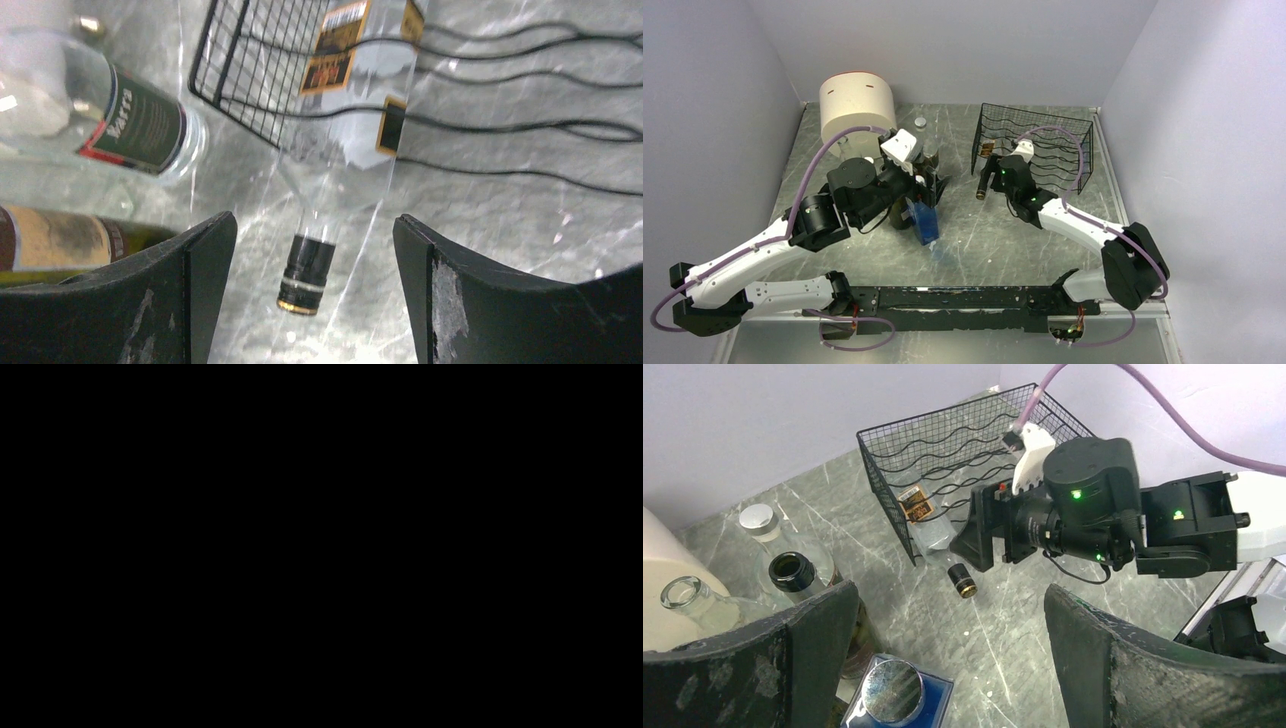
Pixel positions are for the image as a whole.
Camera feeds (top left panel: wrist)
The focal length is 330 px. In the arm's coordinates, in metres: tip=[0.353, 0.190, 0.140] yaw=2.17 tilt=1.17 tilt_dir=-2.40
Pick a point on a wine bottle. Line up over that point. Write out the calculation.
Wine bottle: at (346, 114)
Spot straight below the gripper: (372, 245)
Offset right in the image ≈ 0.002 m
Offset up in the image ≈ 0.077 m
Image right, in the arm's axes = (cos(yaw), sin(yaw)) = (cos(2.17), sin(2.17)) = (-0.564, 0.826)
Image up, in the arm's axes = (-sin(yaw), cos(yaw)) = (-0.826, -0.564)
Move = offset right × image right + offset up × image up = 0.002 × (-0.564, 0.826) + 0.077 × (-0.826, -0.564) = (-0.065, -0.042) m
Target = tip + move = (0.353, 0.190) + (-0.065, -0.042) = (0.288, 0.148) m
Length of the move = √((-0.065)² + (-0.042)²) = 0.077 m
Lined up before moving (within 0.02 m)? 0.077 ≥ 0.02, so no
